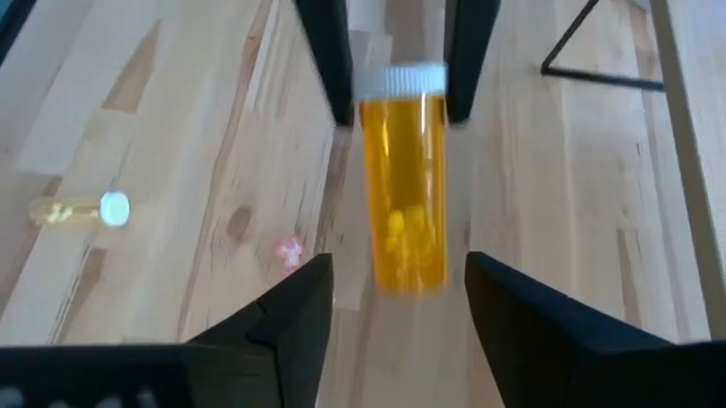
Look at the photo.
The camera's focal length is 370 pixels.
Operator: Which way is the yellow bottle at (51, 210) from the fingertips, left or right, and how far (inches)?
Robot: Left: 10.6in.
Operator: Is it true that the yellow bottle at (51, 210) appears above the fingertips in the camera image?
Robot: Yes.
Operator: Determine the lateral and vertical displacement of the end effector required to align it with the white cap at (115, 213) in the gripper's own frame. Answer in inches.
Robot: Left: 8.4in; down: 2.1in.
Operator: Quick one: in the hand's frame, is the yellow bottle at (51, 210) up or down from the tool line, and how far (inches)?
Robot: Down: 2.1in.
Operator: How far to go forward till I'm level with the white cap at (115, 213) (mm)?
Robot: About 170mm.
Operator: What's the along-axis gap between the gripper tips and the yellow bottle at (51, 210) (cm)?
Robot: About 17.9cm.
